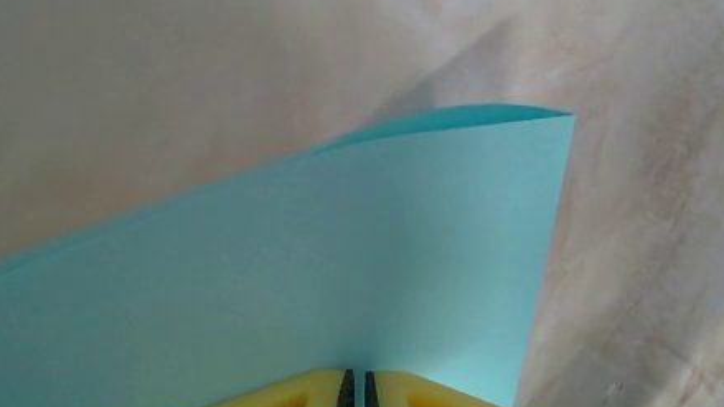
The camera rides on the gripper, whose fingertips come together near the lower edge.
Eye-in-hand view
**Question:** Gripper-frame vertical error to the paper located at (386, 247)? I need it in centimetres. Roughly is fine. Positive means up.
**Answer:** 2

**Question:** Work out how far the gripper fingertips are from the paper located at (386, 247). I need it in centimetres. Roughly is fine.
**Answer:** 2

